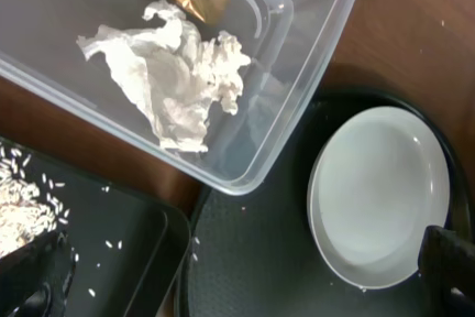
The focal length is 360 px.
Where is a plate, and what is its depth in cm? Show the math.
Pixel: (378, 181)
Edges: (333, 271), (421, 120)
Apparent size = √((421 − 333)² + (271 − 120)²) = 175 px
Real size ≈ 18.7 cm
Distance from the camera = focal length × real size ÷ apparent size = 360 × 18.7 ÷ 175 = 38.5 cm
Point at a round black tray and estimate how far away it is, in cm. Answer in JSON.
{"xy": [256, 274], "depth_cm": 33.1}
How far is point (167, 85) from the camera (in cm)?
26.4
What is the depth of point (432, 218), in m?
0.411
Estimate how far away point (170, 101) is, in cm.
25.9
